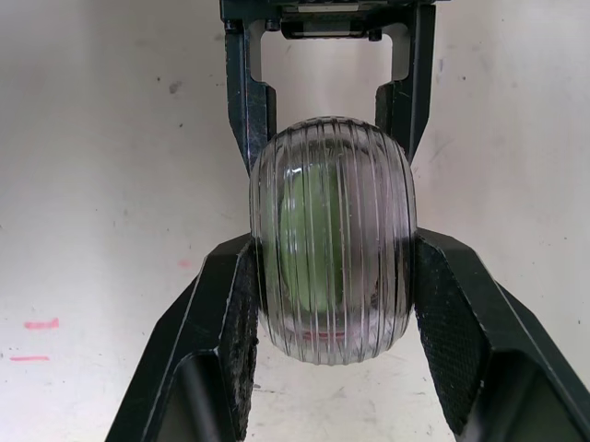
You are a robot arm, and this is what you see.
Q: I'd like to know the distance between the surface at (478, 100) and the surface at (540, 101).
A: 3 cm
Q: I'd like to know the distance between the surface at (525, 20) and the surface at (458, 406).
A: 21 cm
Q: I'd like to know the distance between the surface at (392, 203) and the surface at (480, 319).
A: 4 cm
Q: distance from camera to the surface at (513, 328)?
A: 6 cm
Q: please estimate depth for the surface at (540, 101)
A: 19 cm
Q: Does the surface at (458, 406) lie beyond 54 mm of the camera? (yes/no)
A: yes
